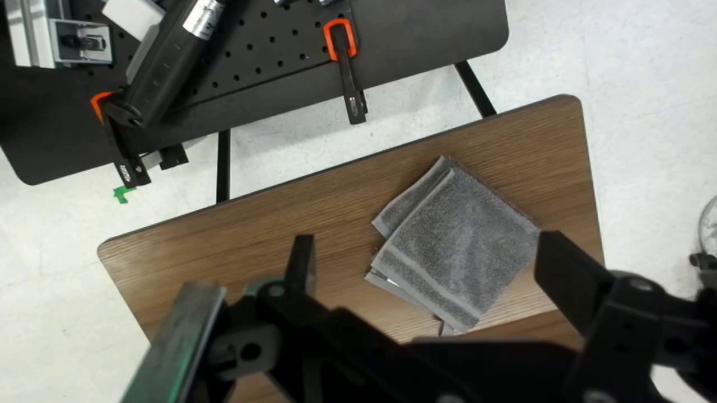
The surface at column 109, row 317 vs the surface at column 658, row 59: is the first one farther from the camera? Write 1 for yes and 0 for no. 1
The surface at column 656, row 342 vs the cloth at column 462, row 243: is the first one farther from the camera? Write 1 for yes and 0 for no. 0
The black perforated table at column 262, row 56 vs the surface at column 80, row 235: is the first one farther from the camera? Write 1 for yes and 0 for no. 0
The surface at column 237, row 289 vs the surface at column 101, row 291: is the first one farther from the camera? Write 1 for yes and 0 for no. 0
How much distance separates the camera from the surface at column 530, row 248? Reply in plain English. 52.7 centimeters from the camera.
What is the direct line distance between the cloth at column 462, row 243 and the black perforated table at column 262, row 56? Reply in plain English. Straight line: 32.9 centimeters.
